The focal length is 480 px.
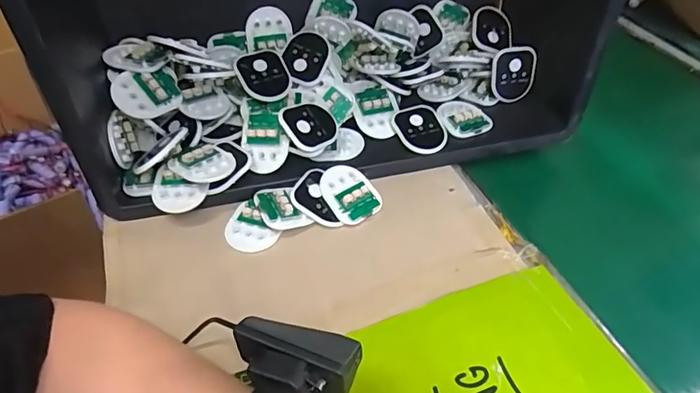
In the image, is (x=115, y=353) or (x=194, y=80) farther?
(x=194, y=80)

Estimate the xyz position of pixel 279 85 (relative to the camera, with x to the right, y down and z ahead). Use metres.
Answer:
(-0.070, -0.111, 0.479)

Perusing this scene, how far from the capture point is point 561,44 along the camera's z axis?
1.607 ft

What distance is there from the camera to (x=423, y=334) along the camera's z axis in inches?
14.00

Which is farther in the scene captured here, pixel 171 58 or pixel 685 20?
pixel 685 20

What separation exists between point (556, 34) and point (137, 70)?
0.417 meters

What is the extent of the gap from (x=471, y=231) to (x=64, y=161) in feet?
2.054

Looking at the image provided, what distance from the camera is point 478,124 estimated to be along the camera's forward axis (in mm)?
502

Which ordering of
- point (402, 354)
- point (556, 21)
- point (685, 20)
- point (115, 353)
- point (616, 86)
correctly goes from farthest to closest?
point (685, 20) → point (616, 86) → point (556, 21) → point (402, 354) → point (115, 353)

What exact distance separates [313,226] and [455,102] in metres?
0.228

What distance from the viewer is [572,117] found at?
0.500m

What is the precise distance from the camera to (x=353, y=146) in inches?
18.97

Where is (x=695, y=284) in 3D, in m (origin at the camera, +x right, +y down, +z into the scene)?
(0.451, 0.116, 0.623)

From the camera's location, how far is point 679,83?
65.2 cm

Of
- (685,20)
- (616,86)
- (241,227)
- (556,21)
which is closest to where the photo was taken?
(241,227)

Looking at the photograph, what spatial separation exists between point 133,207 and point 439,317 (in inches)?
11.18

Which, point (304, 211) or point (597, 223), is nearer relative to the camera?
point (304, 211)

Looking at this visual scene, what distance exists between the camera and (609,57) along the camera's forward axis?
0.668 m

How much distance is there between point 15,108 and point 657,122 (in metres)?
0.909

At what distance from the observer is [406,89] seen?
0.552 m

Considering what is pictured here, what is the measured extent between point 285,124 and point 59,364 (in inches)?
10.23

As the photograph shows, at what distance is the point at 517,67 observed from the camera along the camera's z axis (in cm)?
53.2

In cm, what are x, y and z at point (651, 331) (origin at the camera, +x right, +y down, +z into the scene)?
(39.0, 17.4, 61.6)
